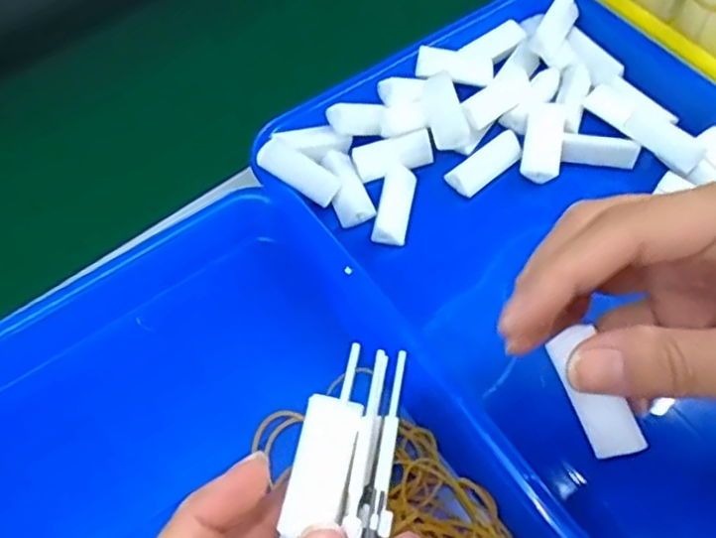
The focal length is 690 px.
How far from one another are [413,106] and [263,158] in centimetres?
9.6

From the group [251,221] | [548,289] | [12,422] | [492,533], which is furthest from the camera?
[251,221]

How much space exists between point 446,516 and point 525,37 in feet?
0.948

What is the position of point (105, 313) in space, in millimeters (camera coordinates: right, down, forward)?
(-137, 24, 375)

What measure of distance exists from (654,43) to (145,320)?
34.2 cm

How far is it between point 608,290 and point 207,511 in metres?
0.172

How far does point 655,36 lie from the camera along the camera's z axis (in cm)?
42.5

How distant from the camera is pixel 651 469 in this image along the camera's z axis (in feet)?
1.082

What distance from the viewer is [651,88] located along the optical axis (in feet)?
1.371

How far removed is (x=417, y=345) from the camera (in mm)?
333

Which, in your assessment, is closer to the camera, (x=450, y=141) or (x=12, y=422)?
(x=12, y=422)

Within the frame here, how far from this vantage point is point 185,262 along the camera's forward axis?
0.386 m

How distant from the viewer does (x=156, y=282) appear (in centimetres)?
38.3

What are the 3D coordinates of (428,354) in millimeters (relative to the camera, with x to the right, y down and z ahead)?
(34, 42, 334)

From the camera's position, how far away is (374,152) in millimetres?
403

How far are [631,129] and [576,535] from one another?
230 mm

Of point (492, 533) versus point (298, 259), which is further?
point (298, 259)

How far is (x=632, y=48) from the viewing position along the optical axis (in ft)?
1.391

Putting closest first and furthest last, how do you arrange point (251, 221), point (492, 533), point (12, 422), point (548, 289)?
point (548, 289), point (492, 533), point (12, 422), point (251, 221)

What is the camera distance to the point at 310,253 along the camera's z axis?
369mm

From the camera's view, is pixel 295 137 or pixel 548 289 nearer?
pixel 548 289

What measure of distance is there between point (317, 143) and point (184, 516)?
236mm

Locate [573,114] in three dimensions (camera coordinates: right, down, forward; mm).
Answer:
(128, -92, 411)
